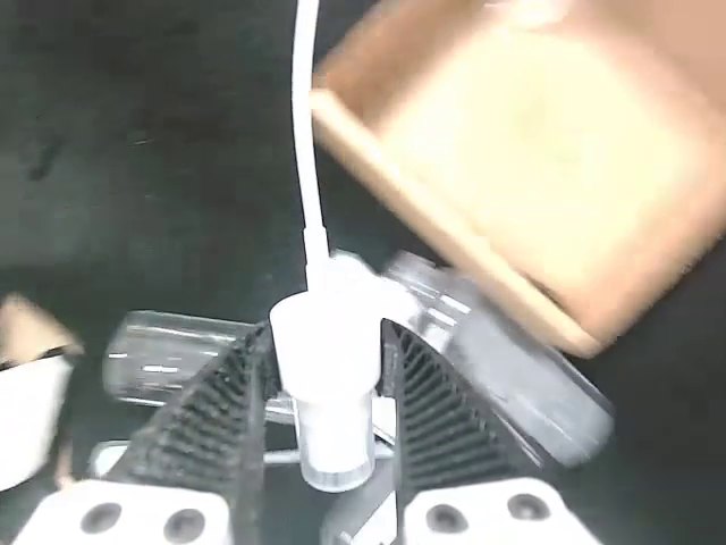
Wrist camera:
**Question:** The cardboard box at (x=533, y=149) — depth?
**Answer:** 9.5 in

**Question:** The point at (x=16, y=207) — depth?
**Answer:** 9.6 in

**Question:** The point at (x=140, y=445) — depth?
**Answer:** 3.5 in

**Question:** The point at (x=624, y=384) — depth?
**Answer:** 9.7 in

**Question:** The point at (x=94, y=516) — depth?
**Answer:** 2.9 in

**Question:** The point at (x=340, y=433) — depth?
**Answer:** 4.7 in

